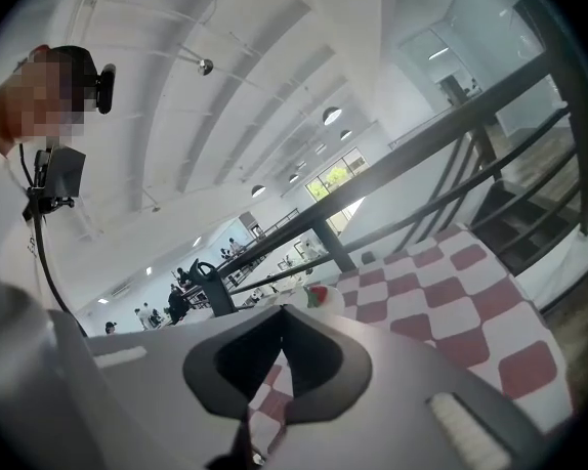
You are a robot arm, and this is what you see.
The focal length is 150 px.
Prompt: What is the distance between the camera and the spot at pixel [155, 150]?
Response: 2501 millimetres.

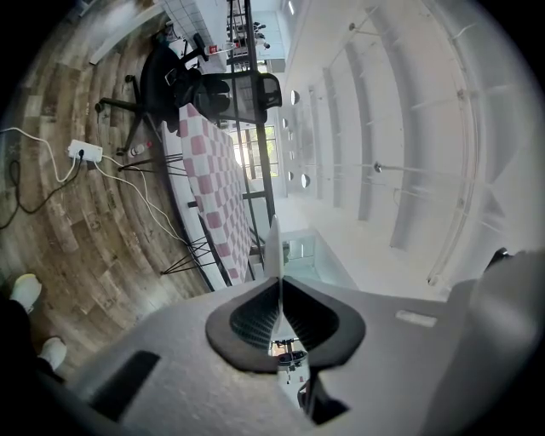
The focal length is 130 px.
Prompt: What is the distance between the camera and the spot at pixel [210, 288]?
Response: 1682 millimetres.

